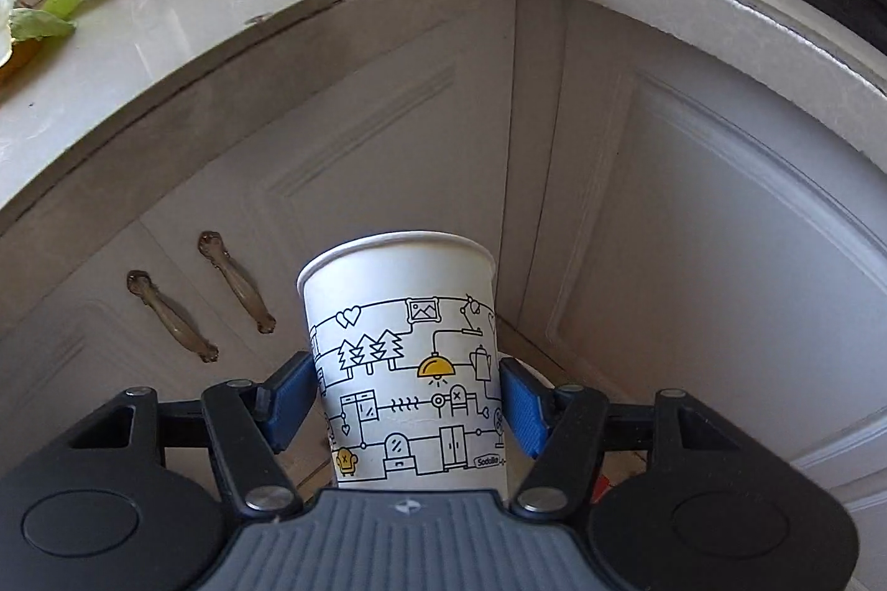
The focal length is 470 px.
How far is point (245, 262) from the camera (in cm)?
34.7
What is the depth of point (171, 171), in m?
0.201
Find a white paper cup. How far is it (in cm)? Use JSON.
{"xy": [405, 366], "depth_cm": 11.7}
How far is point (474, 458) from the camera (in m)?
0.113
